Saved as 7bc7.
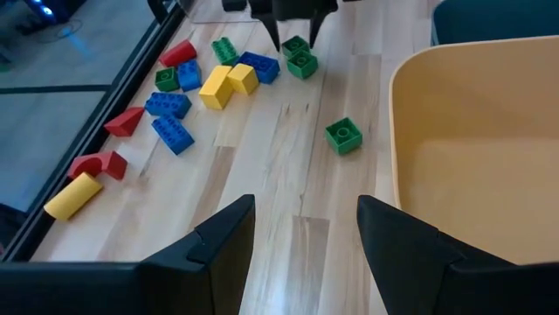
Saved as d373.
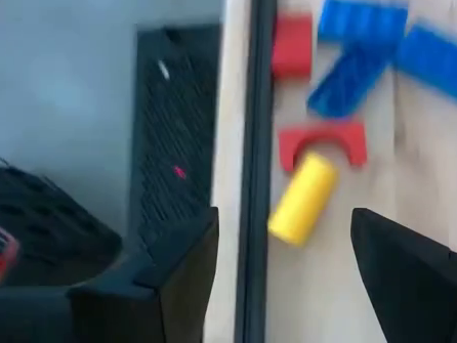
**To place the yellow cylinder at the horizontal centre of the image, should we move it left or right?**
left

